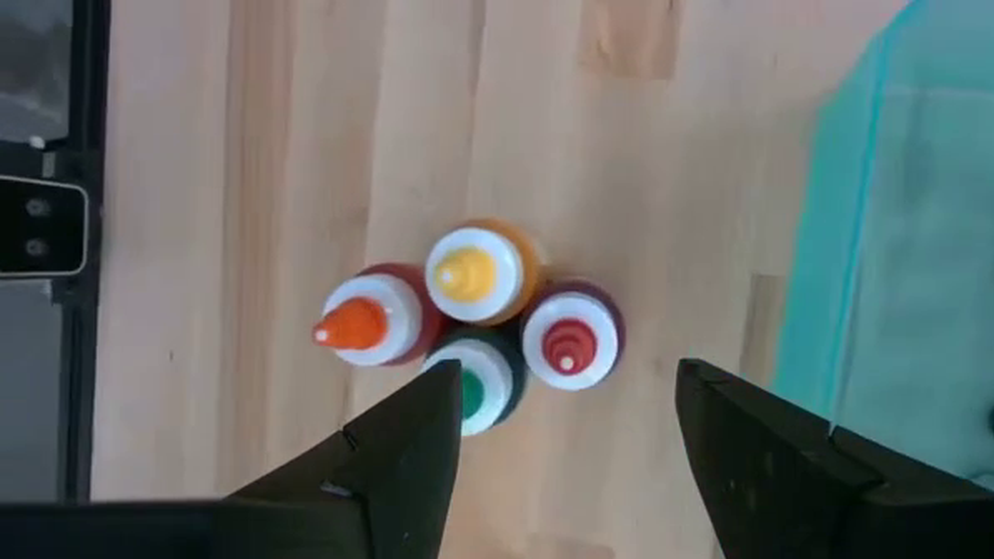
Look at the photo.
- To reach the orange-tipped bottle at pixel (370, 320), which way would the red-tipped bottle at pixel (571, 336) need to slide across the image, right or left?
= left
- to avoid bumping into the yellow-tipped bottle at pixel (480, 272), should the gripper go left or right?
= right
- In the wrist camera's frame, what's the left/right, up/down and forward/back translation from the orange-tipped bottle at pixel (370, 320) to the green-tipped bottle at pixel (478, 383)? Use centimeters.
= right by 3.1; down by 1.8; forward by 0.3
